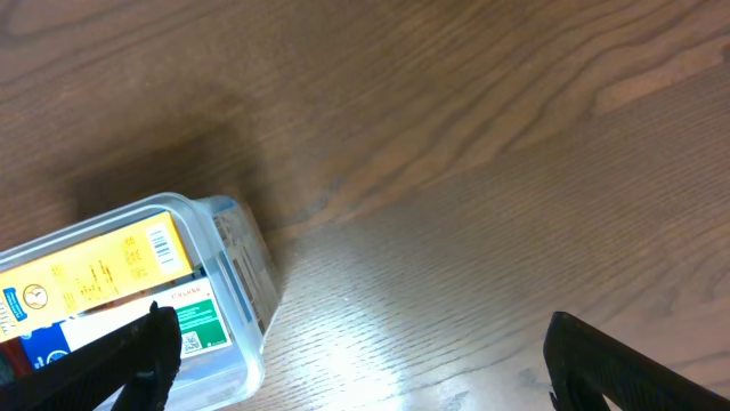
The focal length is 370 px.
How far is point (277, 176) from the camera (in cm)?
29.9
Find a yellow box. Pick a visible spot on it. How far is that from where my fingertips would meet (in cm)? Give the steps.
Where the fingertips would meet: pixel (360, 340), depth: about 9.5 cm
Yellow box: pixel (132, 258), depth: about 21.9 cm
Ahead = object depth - fingertip depth = 21.9 - 9.5 = 12.4 cm
Right of the fingertips: about -13.6 cm
Down from the fingertips: about -0.2 cm
Total distance = sqrt(ahead^2 + right^2 + down^2) = sqrt(12.4^2 + (-13.6)^2 + (-0.2)^2) = 18.4 cm
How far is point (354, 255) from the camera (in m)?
0.31
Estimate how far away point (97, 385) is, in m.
0.07
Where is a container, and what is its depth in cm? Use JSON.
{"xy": [219, 378], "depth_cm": 25.5}
